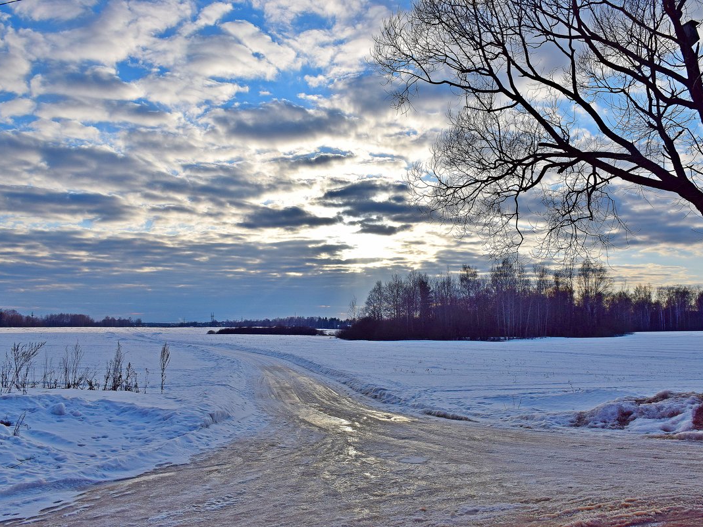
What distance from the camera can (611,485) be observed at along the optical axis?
6533 mm

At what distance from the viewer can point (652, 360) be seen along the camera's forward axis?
111ft

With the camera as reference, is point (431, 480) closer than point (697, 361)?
Yes

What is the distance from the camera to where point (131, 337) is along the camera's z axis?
78.1m

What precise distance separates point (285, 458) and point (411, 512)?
3.49 m

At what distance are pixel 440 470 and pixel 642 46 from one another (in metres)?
7.02

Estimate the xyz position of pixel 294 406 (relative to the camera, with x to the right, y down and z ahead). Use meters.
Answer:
(-1.68, 4.25, 14.96)

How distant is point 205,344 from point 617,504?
57080 mm

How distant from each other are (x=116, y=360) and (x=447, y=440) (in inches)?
502

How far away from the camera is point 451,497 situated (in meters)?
6.20

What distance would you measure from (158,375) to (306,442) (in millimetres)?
16749

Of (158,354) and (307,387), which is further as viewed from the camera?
(158,354)

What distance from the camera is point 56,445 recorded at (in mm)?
9122

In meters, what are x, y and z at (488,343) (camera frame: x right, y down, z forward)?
(18.78, 10.91, 68.22)

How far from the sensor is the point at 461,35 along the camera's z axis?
830cm

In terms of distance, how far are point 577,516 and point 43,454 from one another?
26.7 feet

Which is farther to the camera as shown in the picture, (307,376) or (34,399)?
(307,376)

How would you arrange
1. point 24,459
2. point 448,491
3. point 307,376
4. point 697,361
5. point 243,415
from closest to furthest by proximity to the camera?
point 448,491
point 24,459
point 243,415
point 307,376
point 697,361

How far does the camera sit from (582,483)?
6.69 m

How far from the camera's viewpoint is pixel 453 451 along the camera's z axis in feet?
29.6

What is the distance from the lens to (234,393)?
17784 millimetres

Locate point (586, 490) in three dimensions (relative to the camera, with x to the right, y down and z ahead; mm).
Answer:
(2989, 2894, 6314)

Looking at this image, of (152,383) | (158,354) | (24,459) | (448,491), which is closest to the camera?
(448,491)
